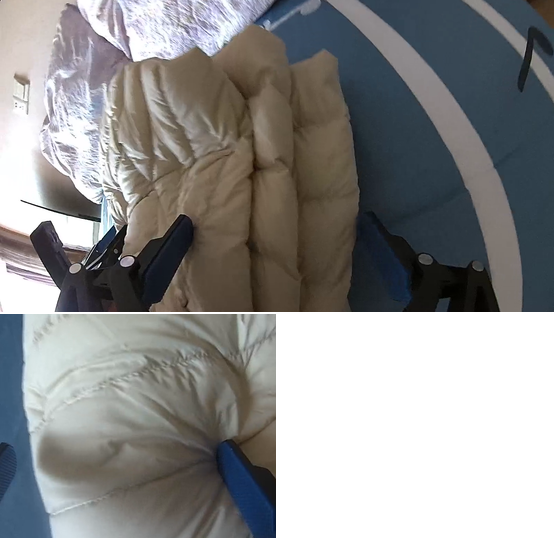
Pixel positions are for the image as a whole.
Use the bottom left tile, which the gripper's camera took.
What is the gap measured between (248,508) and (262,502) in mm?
10

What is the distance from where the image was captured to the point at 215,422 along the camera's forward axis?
0.10m

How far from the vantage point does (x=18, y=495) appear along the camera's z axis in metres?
0.15

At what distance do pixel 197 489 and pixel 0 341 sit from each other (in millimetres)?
215

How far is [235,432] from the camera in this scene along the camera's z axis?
0.11 meters

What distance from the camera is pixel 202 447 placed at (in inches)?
4.00

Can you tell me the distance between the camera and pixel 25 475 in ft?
0.52

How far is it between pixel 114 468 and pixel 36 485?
0.09 meters

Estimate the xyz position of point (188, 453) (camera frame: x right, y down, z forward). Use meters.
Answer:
(0.020, 0.011, 0.098)

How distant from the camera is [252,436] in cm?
11.3

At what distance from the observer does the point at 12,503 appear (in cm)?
14.9

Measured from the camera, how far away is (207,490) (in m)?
0.10

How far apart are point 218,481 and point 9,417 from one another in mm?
154

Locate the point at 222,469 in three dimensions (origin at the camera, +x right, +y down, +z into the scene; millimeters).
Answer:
(37, 20, 104)

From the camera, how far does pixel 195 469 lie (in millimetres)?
100

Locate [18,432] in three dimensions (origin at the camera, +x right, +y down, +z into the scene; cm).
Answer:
(-8.9, 0.7, 17.0)
